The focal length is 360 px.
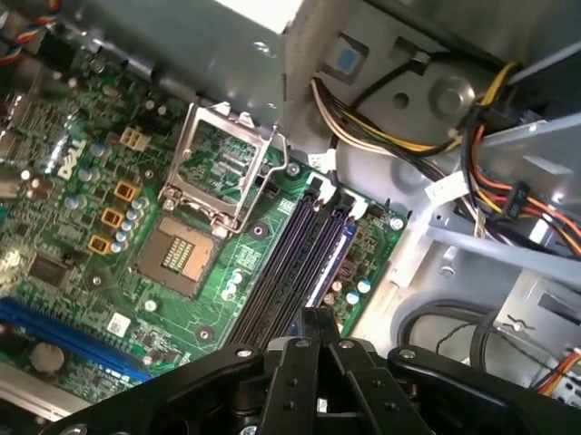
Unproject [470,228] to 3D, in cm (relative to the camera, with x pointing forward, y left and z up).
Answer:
(22.7, -11.4, -0.4)

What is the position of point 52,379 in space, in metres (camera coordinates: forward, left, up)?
(0.226, 0.153, -0.101)

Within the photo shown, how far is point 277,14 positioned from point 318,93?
0.436 feet

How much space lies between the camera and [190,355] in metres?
0.229

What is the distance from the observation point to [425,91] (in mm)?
227

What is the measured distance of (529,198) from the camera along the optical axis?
0.203 metres

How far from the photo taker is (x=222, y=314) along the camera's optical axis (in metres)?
0.227

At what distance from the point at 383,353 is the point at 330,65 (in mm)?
194

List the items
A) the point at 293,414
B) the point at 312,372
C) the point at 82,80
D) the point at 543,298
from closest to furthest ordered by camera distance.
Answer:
the point at 293,414, the point at 312,372, the point at 543,298, the point at 82,80

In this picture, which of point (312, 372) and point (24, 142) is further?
point (24, 142)

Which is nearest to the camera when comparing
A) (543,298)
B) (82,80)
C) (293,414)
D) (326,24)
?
(293,414)

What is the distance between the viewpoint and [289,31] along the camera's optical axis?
0.077 m

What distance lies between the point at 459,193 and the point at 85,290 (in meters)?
0.231

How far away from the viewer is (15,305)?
21.7 cm

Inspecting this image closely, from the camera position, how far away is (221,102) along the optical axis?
0.190m

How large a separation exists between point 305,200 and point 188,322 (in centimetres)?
10.7

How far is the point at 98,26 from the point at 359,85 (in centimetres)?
14.8

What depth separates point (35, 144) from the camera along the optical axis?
0.709ft

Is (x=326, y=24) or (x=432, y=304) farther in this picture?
(x=432, y=304)

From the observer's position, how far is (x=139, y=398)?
85 millimetres

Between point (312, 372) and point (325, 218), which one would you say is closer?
point (312, 372)

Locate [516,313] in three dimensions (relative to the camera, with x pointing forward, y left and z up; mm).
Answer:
(185, -118, -48)

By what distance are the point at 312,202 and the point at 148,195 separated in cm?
10.1
